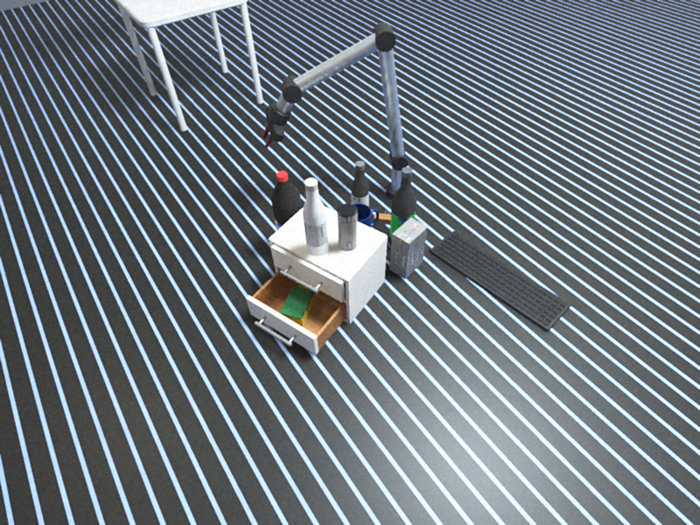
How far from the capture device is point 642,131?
1.94 m

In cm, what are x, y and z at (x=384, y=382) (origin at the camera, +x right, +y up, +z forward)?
(9.1, -31.7, 120.2)

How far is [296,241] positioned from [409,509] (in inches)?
28.23

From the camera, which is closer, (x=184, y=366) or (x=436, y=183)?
(x=184, y=366)

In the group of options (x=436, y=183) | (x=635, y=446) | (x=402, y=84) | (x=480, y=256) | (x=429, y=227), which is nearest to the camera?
(x=635, y=446)

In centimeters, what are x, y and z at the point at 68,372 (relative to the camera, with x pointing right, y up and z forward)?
(-76.4, -29.8, 123.7)

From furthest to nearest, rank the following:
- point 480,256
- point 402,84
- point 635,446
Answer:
point 402,84 → point 480,256 → point 635,446

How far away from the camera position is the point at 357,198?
1.52 metres

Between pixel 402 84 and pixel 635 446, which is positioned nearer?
pixel 635 446

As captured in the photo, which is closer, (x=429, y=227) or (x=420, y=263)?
(x=420, y=263)

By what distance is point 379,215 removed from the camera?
62.59 inches

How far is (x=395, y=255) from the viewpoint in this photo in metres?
1.39

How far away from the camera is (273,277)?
52.86 inches

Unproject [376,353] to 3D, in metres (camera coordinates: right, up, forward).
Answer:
(0.074, -0.252, 1.259)

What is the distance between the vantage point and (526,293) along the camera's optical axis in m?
1.36

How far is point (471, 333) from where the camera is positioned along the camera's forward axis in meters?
1.30

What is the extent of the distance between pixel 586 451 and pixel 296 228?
92.5 cm

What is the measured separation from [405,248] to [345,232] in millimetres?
236

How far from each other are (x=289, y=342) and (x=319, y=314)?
0.486ft

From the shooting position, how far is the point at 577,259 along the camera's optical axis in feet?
4.83

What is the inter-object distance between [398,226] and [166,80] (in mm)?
1151

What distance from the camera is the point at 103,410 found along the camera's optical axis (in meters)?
1.16

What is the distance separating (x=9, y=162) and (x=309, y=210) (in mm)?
1530
